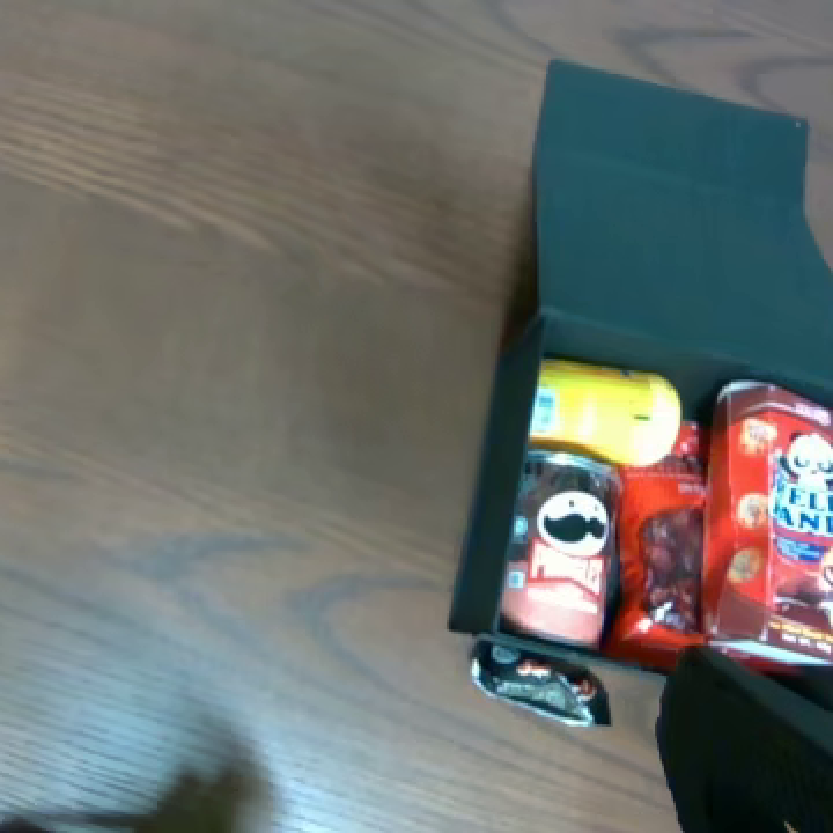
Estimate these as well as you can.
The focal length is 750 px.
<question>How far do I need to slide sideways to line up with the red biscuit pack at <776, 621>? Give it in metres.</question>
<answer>With respect to the gripper tips, the lateral displacement of the red biscuit pack at <776, 621> is 0.239 metres to the right.</answer>
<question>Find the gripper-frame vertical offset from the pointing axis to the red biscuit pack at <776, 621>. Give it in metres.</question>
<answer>The up/down move of the end effector in its own frame that lines it up with the red biscuit pack at <776, 621> is 0.190 metres down.</answer>
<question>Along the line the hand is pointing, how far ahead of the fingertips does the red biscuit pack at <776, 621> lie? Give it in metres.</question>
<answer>Measured along the approach axis, the fingertips are short of the red biscuit pack at <776, 621> by 0.227 metres.</answer>
